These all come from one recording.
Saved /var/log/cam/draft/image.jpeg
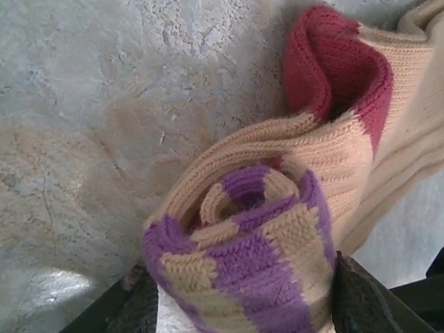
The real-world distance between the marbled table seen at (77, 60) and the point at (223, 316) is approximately 6.0cm.
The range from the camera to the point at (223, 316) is 8.0cm.
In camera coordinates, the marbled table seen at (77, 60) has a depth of 7.5cm.
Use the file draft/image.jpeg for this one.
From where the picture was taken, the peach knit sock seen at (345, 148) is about 9.2cm away.
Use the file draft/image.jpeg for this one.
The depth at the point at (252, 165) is 8.6cm.
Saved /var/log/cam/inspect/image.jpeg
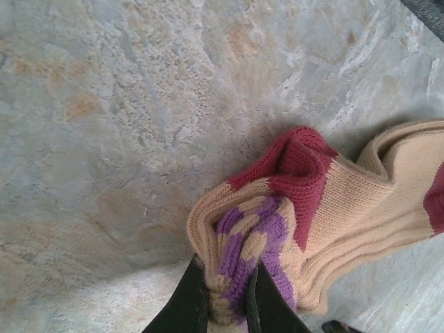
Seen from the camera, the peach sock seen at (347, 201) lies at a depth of 11.4cm.
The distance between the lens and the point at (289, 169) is 10.2cm.
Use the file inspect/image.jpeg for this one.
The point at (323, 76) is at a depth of 10.9cm.
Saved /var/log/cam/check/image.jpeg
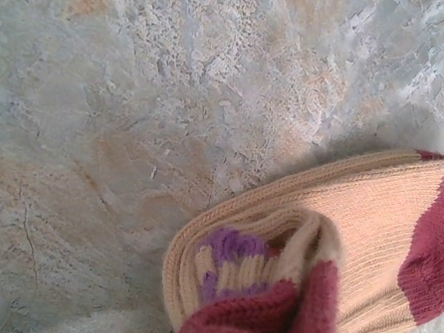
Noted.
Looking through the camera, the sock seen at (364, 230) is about 12.0cm away.
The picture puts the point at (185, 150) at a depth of 9.2cm.
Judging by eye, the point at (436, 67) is 13.0cm from the camera.
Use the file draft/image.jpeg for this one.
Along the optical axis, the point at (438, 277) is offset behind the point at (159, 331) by 2.6cm.
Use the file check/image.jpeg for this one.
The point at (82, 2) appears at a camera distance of 7.2cm.
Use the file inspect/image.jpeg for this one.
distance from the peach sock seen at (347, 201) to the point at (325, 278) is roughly 5.0cm
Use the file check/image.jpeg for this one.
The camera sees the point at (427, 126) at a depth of 13.8cm.
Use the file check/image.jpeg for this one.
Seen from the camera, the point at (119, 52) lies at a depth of 7.8cm.
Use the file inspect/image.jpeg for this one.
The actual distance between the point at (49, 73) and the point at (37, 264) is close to 5.2cm.
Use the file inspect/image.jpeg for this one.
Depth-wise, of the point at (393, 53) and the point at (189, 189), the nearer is the point at (189, 189).
